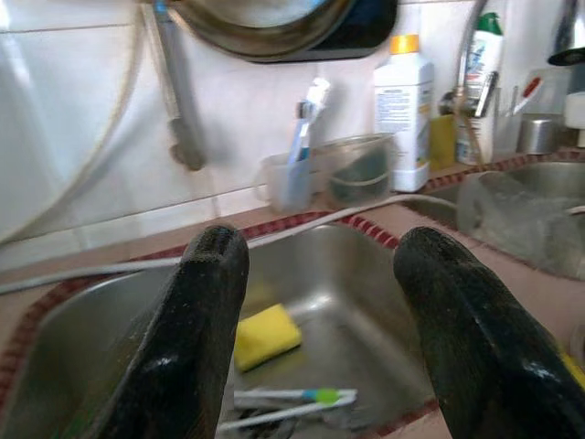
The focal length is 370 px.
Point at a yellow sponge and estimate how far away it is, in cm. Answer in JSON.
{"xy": [267, 335], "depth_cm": 50.1}
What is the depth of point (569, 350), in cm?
26.4
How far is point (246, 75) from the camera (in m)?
0.515
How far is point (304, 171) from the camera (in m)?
0.527
